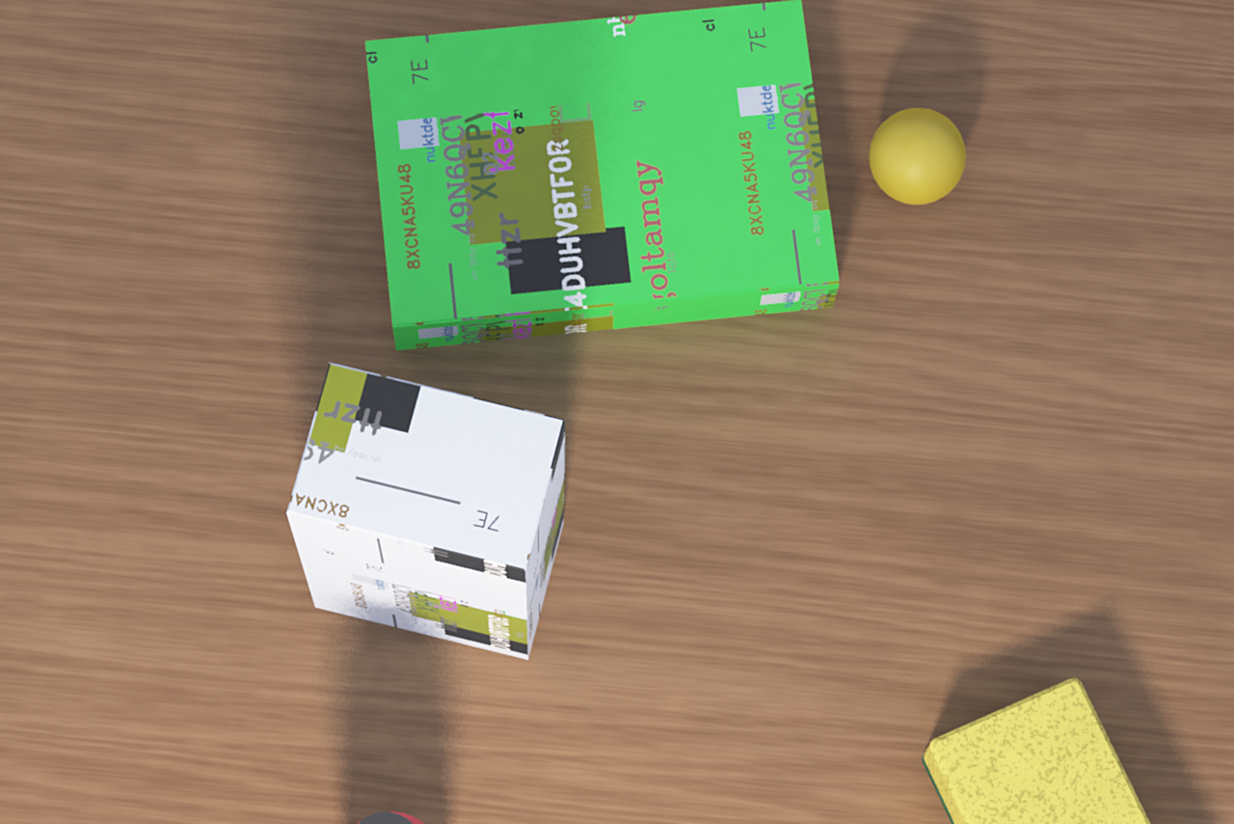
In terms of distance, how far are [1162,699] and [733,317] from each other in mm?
251

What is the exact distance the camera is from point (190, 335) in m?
1.48

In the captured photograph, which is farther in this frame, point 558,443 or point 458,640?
point 458,640

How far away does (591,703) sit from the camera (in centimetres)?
143.4

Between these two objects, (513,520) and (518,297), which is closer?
(513,520)

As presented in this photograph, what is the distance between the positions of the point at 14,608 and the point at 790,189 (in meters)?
0.38

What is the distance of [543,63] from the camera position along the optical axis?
4.853 feet

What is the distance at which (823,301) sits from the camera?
1477 millimetres

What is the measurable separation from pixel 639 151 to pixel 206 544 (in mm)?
256

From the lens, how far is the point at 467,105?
1473 millimetres

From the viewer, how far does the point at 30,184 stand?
4.905 ft

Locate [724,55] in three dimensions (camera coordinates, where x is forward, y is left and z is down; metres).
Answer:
(1.482, -0.048, -0.158)

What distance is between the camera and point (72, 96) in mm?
1507

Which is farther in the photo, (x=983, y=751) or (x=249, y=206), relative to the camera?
(x=249, y=206)

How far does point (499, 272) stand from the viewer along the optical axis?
145.2cm

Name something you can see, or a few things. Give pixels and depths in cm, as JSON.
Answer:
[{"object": "ball", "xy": [917, 156], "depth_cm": 146.3}, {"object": "book", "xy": [600, 175], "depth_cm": 146.5}]

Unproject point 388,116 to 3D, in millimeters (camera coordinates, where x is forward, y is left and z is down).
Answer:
(1471, 100, -130)

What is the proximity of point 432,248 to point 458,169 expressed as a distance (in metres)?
0.04
